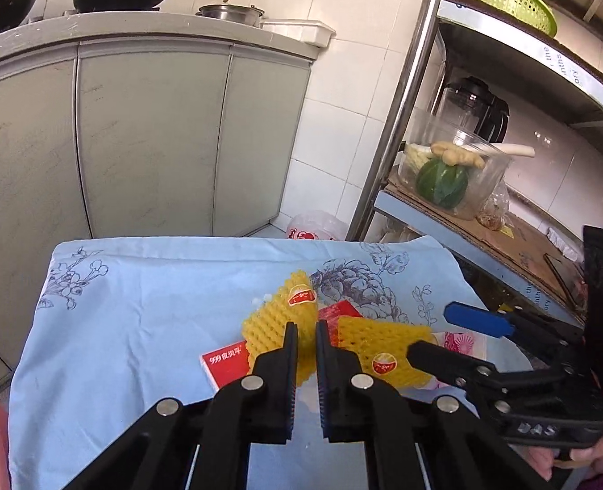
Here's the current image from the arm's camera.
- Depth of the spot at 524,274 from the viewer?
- 36.3 cm.
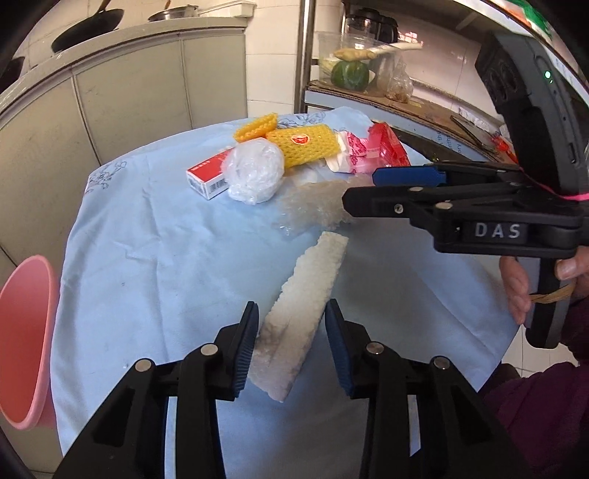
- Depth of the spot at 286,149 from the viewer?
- 22.9 cm.
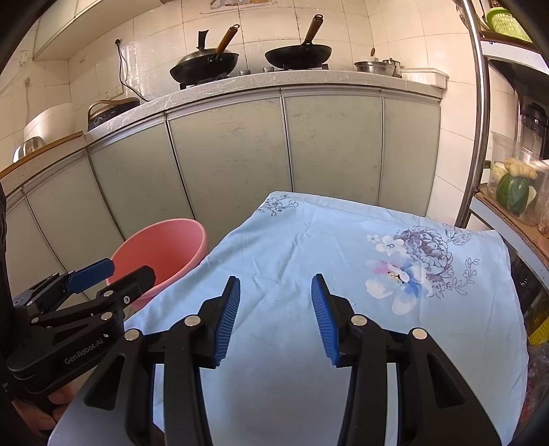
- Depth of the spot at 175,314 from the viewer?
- 23.6 cm.
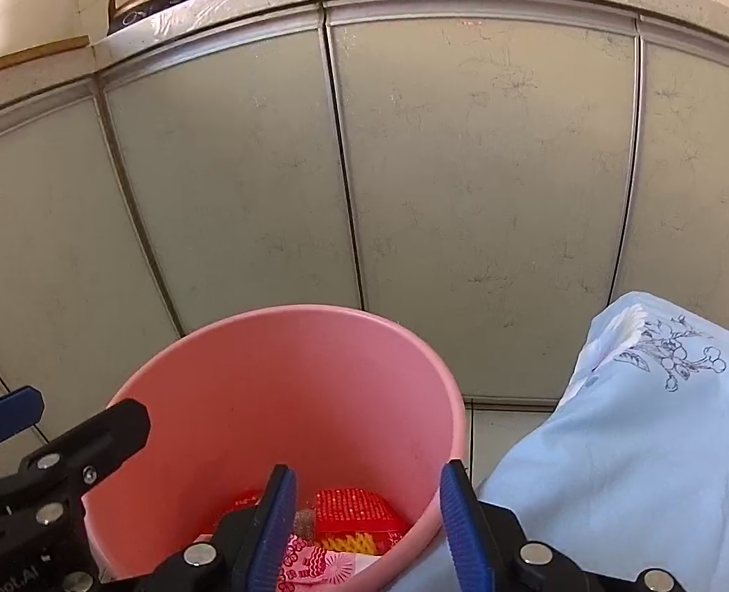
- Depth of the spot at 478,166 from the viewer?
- 53.0 cm.
